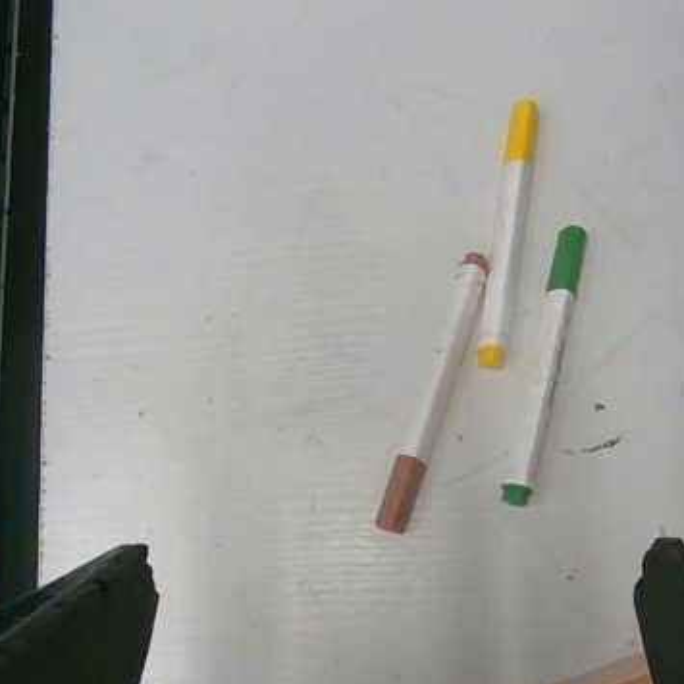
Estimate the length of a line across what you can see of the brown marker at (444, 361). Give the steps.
Actual size ≈ 12.5 cm
Endpoints: (389, 531), (479, 254)
Size in pixels = √((479 − 389)² + (531 − 254)²) = 291 px
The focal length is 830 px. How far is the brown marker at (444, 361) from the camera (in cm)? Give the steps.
Distance from the camera = focal length × actual size ÷ size in pixels = 830 × 12.5 ÷ 291 = 35.7 cm
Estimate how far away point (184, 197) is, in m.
0.36
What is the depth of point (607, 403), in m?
0.35
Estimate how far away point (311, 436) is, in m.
0.35
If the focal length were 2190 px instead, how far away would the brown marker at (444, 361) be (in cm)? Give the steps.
Distance from the camera = focal length × actual size ÷ size in pixels = 2190 × 12.5 ÷ 291 = 94.1 cm
